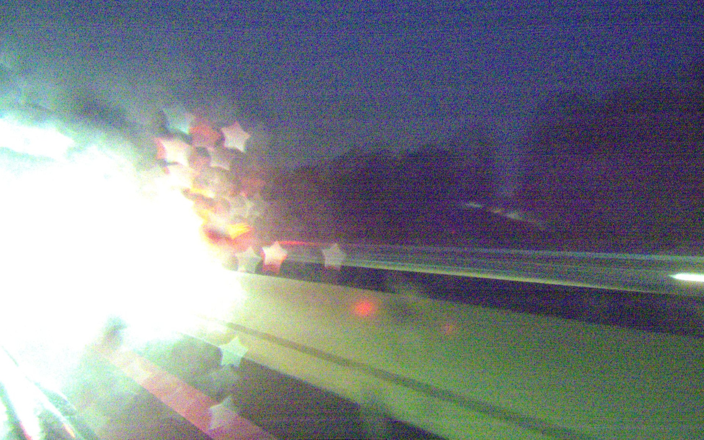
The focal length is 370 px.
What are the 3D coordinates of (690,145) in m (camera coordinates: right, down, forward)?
(26.54, -5.54, 28.21)

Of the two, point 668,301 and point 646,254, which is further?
point 646,254

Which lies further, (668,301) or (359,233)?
(359,233)

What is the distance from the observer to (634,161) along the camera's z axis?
30.6 meters

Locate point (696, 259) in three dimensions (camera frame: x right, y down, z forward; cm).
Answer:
(2005, 224, 2098)

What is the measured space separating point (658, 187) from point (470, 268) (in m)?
23.7

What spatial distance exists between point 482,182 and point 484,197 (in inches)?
62.9

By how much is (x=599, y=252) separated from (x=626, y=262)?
153 cm

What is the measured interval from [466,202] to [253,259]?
1433 inches

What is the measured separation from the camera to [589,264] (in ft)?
79.8

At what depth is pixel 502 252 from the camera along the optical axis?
28.1m

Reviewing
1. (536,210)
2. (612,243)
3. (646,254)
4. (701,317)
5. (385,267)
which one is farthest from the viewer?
(536,210)

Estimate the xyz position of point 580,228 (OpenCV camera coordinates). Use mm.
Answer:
(18571, 773, 28976)

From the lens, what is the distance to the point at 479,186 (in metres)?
41.2

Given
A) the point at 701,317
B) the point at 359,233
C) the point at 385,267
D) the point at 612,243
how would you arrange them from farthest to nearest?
the point at 359,233 → the point at 612,243 → the point at 385,267 → the point at 701,317

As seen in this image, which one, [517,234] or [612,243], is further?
[517,234]

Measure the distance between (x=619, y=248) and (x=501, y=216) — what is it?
10412 mm

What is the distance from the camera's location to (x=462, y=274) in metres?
4.83

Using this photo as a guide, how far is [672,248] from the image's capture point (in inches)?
956

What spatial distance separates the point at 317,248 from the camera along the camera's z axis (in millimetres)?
41539

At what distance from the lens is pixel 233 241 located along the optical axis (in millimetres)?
53403

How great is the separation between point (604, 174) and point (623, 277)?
2315 cm

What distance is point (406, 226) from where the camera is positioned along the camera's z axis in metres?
41.1
